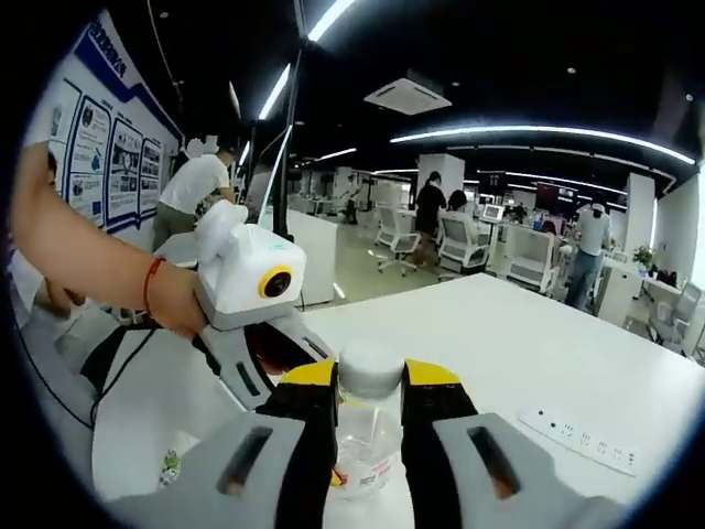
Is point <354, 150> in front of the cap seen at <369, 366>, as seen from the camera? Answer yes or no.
no
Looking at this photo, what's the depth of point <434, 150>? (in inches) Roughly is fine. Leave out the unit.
212
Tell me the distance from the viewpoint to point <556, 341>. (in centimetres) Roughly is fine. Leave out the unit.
38
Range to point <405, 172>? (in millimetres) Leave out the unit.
5426
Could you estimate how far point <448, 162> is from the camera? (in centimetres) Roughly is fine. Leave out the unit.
510
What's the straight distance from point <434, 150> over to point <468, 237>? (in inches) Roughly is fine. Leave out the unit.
153
